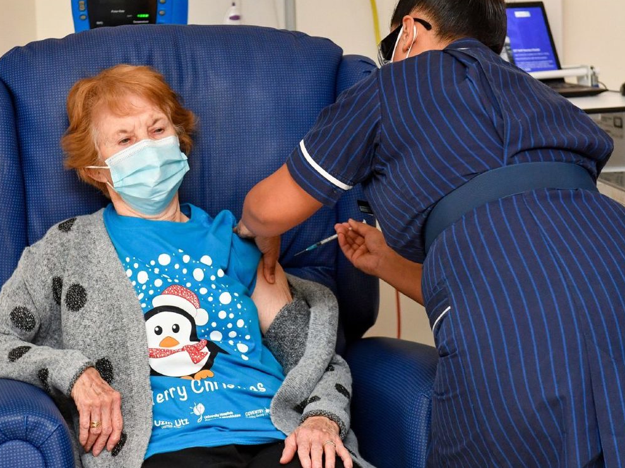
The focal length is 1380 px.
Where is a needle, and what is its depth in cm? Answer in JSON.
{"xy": [322, 242], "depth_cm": 248.7}
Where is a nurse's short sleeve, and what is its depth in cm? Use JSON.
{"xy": [339, 144], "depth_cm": 215.6}
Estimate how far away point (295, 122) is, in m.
2.59
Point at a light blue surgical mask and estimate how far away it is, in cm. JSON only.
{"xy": [148, 173], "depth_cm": 236.0}
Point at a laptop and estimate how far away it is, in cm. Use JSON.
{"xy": [537, 47], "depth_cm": 346.5}
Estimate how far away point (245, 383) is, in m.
2.33
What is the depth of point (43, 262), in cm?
234.2
